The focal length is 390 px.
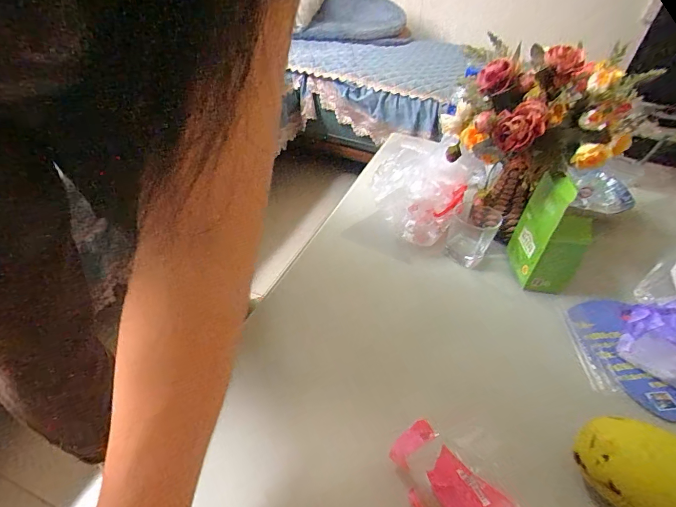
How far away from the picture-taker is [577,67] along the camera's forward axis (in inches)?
19.03

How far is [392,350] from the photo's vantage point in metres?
0.701

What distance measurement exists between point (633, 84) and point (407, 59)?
104.7cm

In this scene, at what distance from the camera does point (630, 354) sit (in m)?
0.495

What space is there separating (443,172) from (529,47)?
21.4 centimetres

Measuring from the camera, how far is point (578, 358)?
50.0cm

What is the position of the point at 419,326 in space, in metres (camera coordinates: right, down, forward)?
(0.143, 0.130, 0.686)

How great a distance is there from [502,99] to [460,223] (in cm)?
18.4

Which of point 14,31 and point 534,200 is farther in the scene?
point 534,200

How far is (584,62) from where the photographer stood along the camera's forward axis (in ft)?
1.583

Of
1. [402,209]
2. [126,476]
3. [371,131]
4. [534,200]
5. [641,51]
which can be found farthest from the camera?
[371,131]

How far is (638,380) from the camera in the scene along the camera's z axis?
47.2cm

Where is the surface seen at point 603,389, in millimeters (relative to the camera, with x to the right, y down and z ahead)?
(313, 160, 460)

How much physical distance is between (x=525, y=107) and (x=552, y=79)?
46 millimetres

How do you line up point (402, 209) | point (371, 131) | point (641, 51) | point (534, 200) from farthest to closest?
point (371, 131), point (402, 209), point (534, 200), point (641, 51)

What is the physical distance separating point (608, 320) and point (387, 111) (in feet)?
3.357

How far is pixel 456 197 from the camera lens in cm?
64.5

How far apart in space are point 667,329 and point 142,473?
63.0cm

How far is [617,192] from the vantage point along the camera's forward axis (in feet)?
2.491

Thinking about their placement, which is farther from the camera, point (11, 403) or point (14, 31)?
point (11, 403)

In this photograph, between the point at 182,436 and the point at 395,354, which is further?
the point at 395,354

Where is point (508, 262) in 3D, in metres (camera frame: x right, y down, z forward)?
(0.276, 0.015, 0.629)

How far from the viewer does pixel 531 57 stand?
52.6cm
